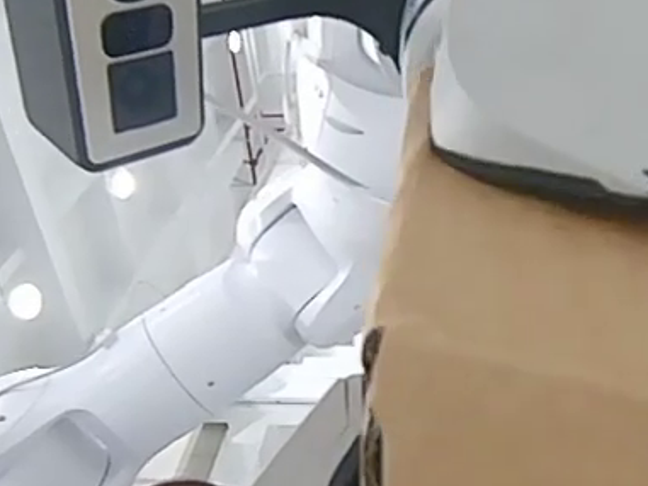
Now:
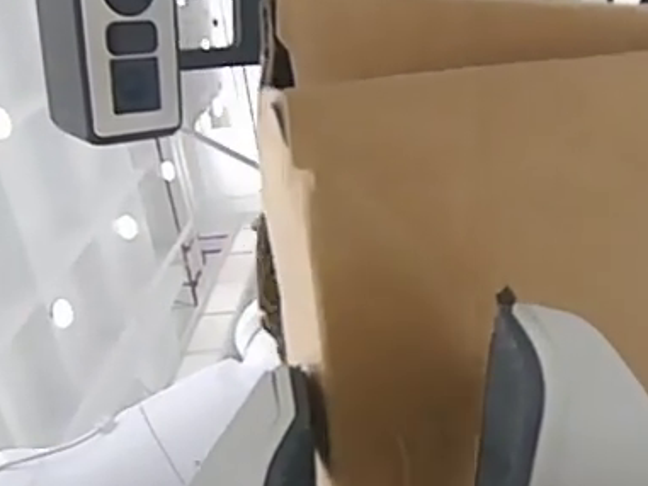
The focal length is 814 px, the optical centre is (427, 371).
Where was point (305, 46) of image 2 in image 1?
moved
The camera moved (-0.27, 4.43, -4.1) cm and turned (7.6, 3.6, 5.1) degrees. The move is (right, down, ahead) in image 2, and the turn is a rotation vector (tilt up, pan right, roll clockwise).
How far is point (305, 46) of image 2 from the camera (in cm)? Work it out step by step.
In image 1: it moved, so can't triangulate
Depth by eye ≈ 11.9 cm
